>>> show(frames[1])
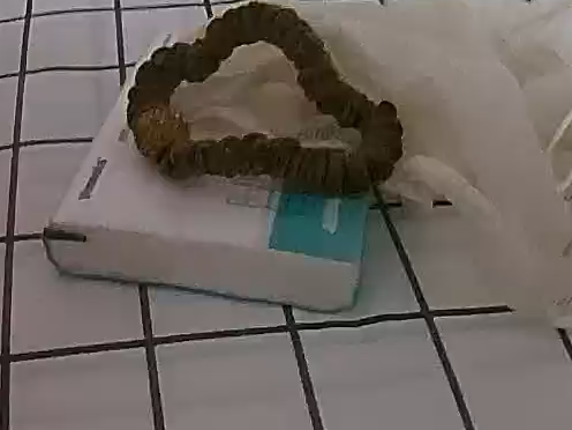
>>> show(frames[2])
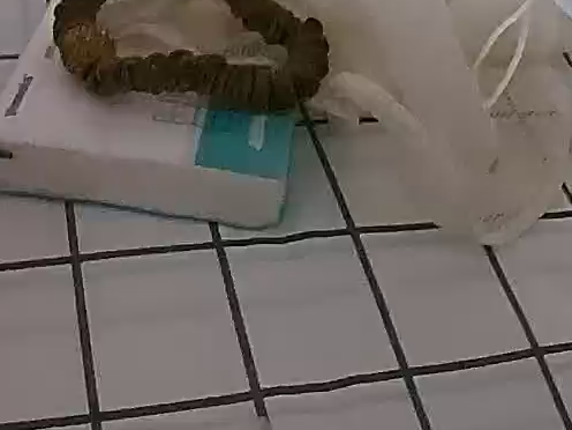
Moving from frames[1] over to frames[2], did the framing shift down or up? down
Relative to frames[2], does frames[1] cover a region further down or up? up
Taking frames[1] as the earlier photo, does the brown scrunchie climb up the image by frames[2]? yes
